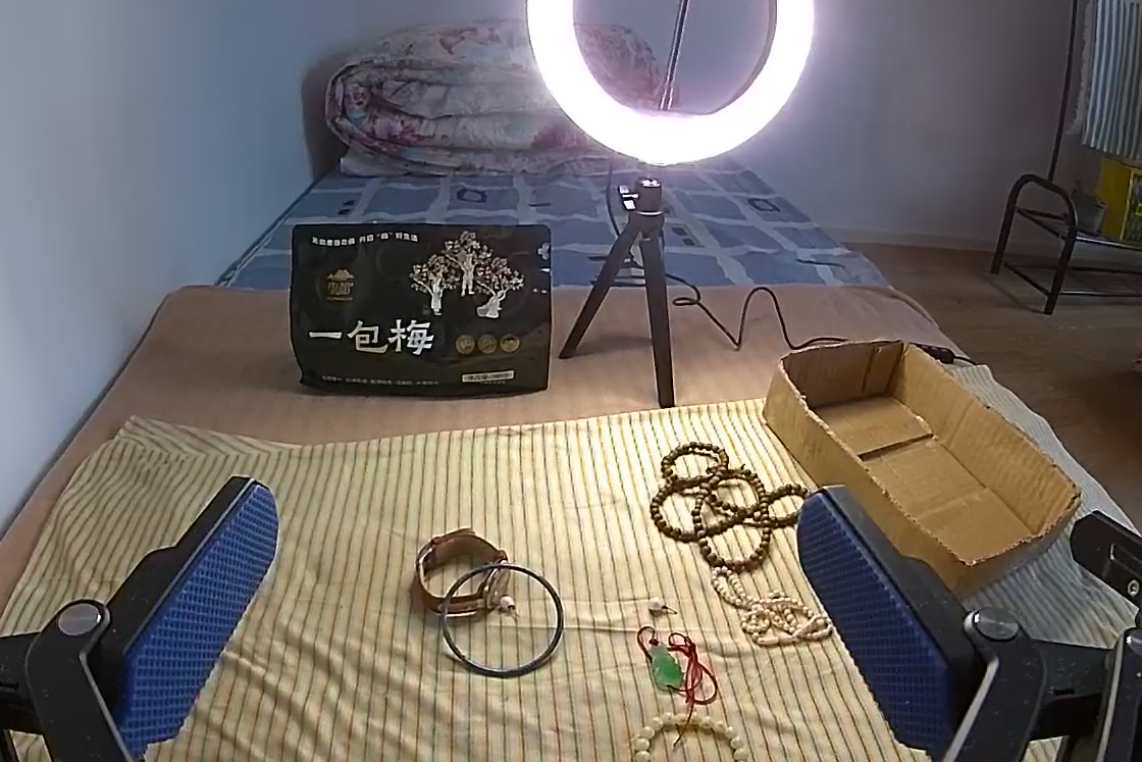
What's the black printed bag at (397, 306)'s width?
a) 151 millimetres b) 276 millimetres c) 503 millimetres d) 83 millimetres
a) 151 millimetres
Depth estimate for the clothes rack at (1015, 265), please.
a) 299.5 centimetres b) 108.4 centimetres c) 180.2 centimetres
c) 180.2 centimetres
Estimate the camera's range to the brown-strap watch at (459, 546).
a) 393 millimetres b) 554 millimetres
a) 393 millimetres
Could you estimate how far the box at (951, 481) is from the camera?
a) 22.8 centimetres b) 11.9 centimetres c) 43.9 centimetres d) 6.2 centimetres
c) 43.9 centimetres
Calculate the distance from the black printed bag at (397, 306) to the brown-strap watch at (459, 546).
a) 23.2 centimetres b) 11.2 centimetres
a) 23.2 centimetres
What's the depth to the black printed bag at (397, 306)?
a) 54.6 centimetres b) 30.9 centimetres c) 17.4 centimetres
a) 54.6 centimetres
